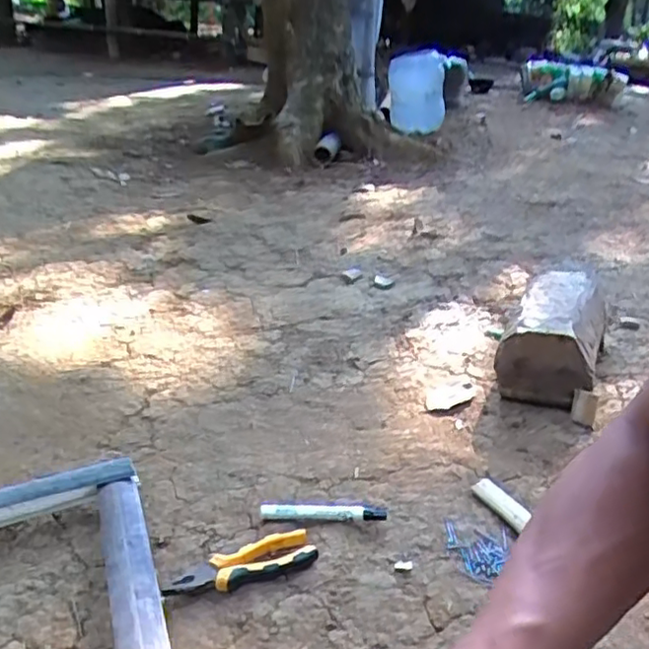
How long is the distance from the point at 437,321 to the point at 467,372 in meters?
0.19

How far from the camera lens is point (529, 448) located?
856 millimetres

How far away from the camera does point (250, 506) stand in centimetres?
76.3

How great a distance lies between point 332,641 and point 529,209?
1598 millimetres

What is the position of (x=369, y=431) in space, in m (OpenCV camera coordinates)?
(0.063, 0.151, 0.909)

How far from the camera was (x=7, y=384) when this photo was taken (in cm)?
104.3

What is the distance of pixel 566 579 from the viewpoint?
377mm

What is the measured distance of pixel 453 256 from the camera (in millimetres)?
1536

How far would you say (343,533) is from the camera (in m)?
0.71

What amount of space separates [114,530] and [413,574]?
1.028 feet

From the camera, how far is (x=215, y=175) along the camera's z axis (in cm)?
250.5

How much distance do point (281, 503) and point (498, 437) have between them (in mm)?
326

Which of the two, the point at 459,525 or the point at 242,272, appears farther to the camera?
the point at 242,272

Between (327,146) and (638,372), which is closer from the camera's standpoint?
(638,372)

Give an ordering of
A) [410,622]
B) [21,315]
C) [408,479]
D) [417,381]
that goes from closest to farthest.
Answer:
[410,622] → [408,479] → [417,381] → [21,315]

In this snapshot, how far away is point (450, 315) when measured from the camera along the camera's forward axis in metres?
1.23

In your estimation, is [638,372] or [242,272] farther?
[242,272]

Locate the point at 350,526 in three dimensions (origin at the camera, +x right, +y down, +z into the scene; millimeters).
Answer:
(29, 224, 715)

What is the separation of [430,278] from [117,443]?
789 mm

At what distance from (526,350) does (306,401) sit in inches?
13.01

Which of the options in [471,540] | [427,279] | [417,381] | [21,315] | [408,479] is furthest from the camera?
[427,279]

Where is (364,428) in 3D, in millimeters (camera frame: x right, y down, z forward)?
(57, 148, 914)

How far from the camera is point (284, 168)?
2472mm
